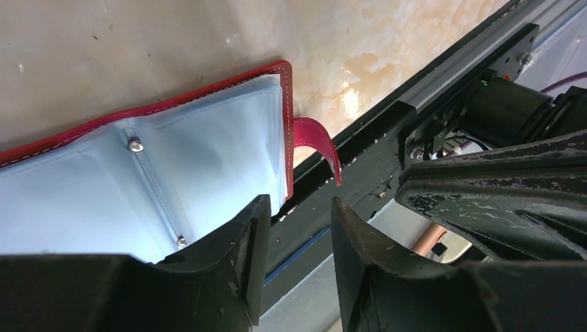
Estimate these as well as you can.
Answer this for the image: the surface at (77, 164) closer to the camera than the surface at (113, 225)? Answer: yep
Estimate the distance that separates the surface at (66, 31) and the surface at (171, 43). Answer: 3.2 cm
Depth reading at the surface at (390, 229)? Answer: 41.3 cm
